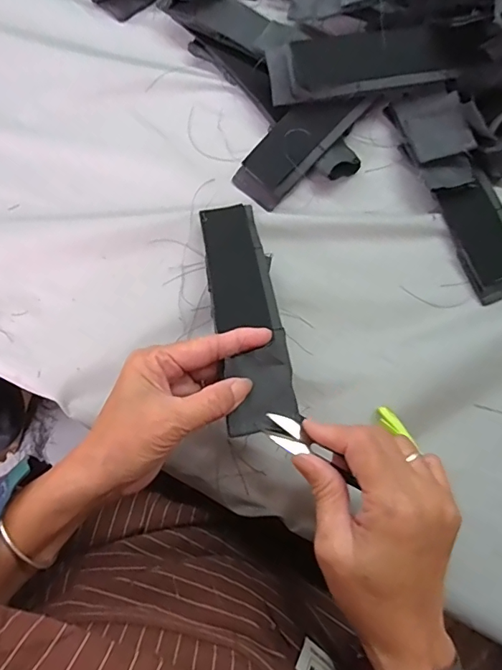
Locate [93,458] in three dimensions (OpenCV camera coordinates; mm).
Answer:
(-91, 71, 269)

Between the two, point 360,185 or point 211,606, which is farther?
point 360,185

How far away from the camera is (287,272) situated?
390mm

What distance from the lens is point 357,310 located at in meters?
0.390

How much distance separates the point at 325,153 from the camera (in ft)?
1.309

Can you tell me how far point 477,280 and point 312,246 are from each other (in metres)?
0.138

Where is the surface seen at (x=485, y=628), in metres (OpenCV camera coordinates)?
(0.171, 0.213, 0.340)

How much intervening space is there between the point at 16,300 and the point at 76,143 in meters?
0.148

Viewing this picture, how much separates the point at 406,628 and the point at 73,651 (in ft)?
0.528

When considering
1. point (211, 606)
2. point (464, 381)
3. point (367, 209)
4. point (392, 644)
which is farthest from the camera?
point (367, 209)

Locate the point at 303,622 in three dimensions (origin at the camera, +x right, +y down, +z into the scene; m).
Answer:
(0.042, 0.230, 0.374)

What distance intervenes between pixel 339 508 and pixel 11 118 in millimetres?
420

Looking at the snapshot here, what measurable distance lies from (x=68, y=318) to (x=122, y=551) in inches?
7.51

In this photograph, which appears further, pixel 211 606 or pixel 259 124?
pixel 259 124

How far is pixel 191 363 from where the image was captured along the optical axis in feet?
0.971

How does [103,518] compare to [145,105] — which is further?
[145,105]

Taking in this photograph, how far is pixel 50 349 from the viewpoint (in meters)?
0.378

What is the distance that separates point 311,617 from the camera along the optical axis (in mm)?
374

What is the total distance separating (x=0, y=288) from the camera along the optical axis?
38.6 centimetres

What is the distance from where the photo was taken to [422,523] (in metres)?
0.236

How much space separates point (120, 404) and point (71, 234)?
191 mm

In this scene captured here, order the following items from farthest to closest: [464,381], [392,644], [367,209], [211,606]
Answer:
[367,209]
[464,381]
[211,606]
[392,644]

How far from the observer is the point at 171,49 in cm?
44.0
